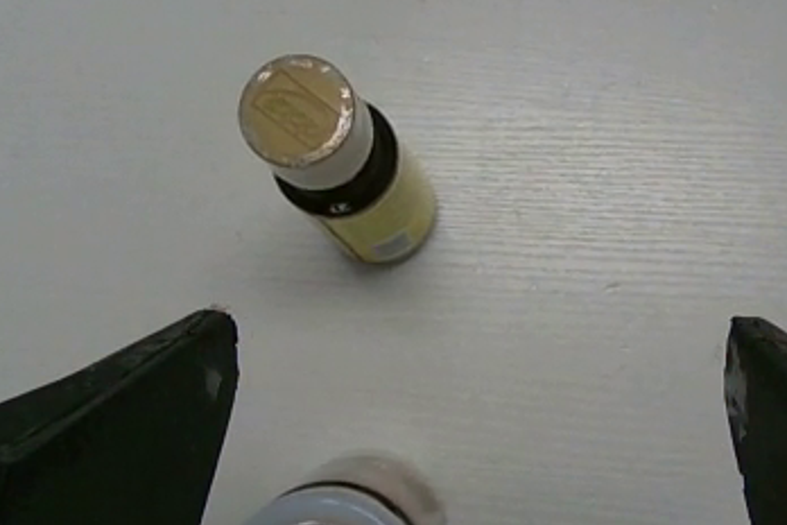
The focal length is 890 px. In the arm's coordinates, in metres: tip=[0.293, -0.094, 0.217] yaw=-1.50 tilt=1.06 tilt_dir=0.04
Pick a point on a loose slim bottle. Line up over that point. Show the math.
Loose slim bottle: at (344, 170)
Going straight down, the gripper lands at: (467, 368)
Error right in the image ≈ -0.033 m
Error up in the image ≈ 0.046 m
Image right, in the arm's axes = (cos(yaw), sin(yaw)) = (cos(-1.50), sin(-1.50)) = (0.071, -0.997)
Image up, in the arm's axes = (-sin(yaw), cos(yaw)) = (0.997, 0.071)
Move = error right × image right + error up × image up = -0.033 × (0.071, -0.997) + 0.046 × (0.997, 0.071) = (0.044, 0.036) m
Target = tip + move = (0.293, -0.094) + (0.044, 0.036) = (0.337, -0.058) m
Length of the move = √(0.044² + 0.036²) = 0.057 m
Already lined up (within 0.02 m)? 0.057 ≥ 0.02, so no
